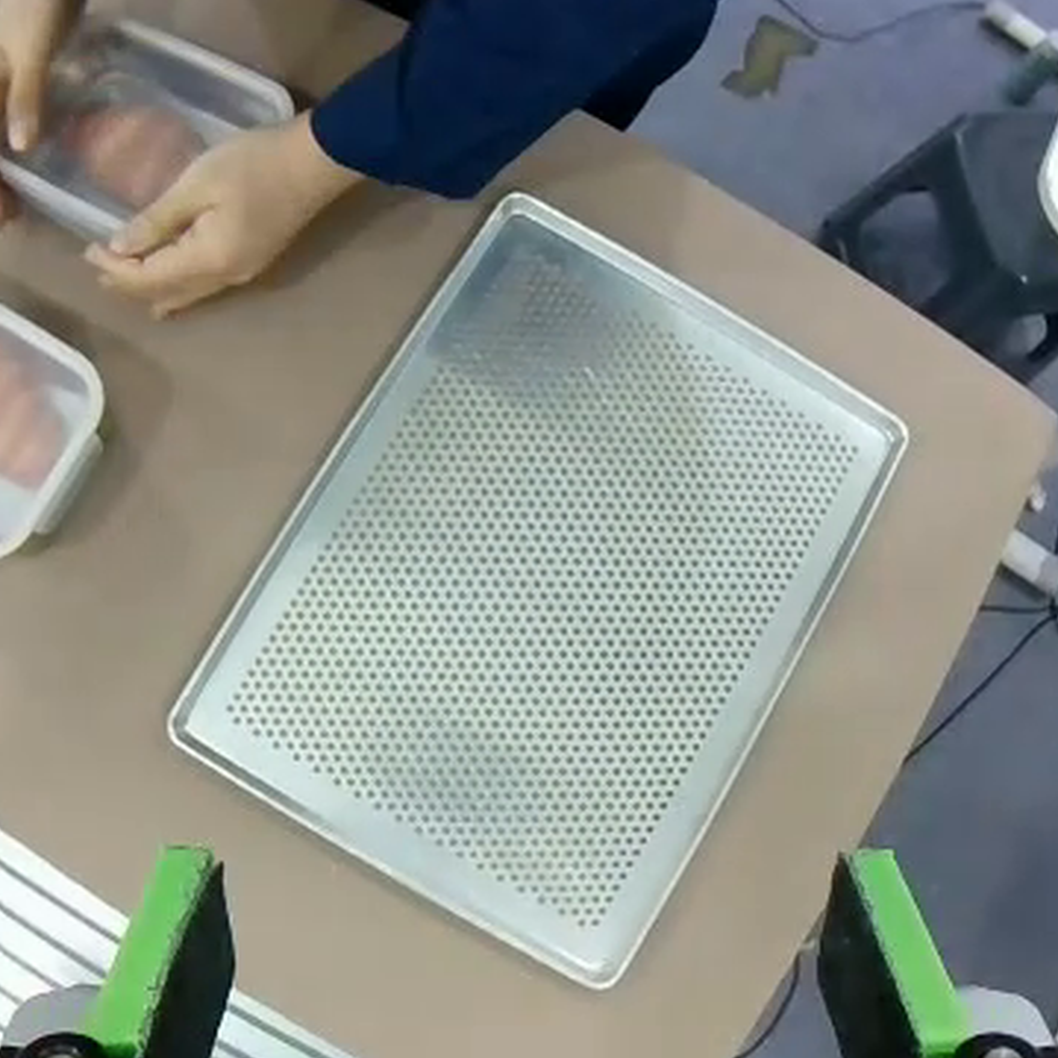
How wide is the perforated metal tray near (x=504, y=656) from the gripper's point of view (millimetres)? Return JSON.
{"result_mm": 308}

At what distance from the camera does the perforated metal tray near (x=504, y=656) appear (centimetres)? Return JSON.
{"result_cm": 63.0}

